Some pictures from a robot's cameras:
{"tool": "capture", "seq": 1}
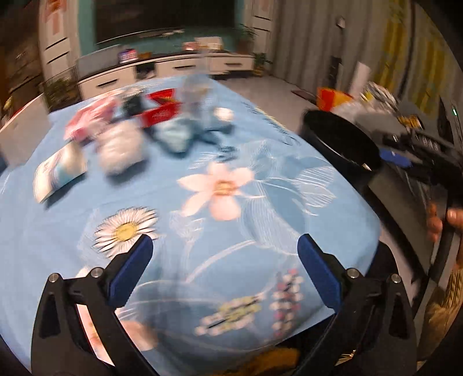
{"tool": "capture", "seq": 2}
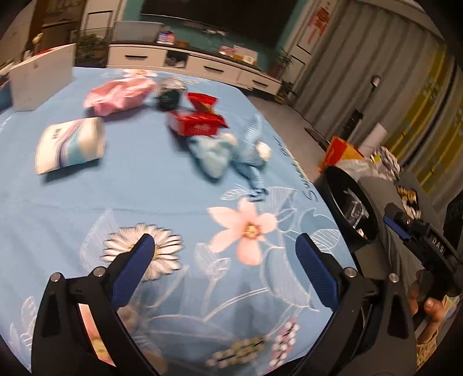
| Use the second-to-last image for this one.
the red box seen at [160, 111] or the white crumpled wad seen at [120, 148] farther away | The red box. |
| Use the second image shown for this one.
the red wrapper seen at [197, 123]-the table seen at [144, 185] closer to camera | The table. |
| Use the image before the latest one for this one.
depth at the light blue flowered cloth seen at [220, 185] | 214 millimetres. |
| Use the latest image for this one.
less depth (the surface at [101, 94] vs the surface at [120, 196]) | The surface at [120, 196]. |
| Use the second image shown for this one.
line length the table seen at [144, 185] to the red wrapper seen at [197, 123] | 108 millimetres. |
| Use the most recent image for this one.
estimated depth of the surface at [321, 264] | 74 millimetres. |
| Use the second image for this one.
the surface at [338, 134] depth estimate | 1874 millimetres. |
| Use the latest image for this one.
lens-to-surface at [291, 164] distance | 338 millimetres. |
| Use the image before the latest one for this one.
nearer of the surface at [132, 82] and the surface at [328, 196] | The surface at [328, 196]. |
